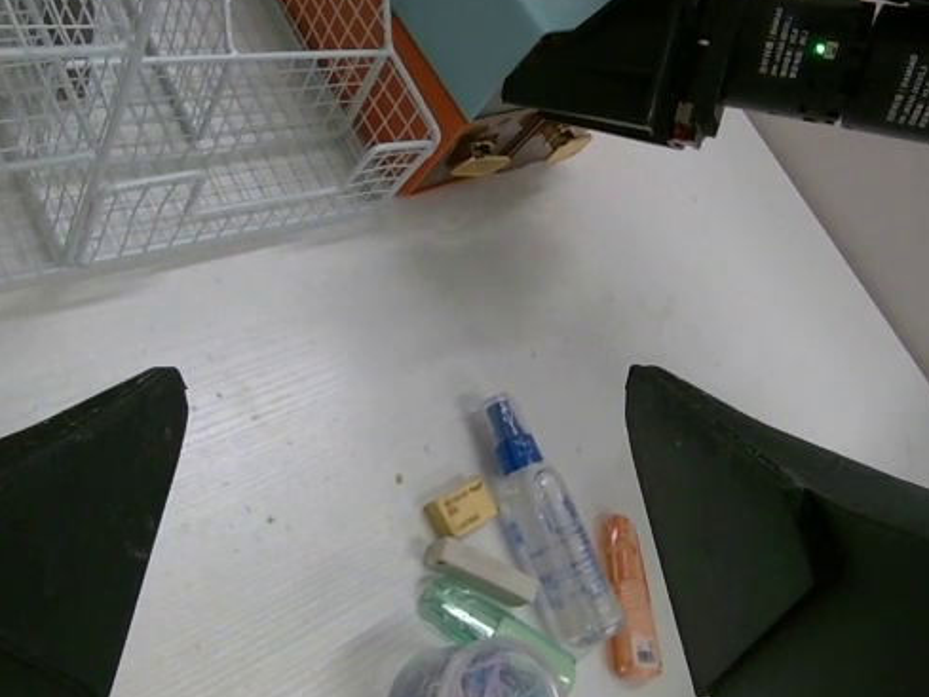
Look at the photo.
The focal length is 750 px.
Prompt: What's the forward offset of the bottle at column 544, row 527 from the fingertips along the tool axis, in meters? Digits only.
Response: 0.068

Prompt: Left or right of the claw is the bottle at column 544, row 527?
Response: right

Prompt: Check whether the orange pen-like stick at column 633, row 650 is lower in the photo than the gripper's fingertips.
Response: yes

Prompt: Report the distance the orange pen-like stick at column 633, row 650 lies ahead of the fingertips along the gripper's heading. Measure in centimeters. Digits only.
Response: 1.8

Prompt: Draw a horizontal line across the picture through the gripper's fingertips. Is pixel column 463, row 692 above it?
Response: no

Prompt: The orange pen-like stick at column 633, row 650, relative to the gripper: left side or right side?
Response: right

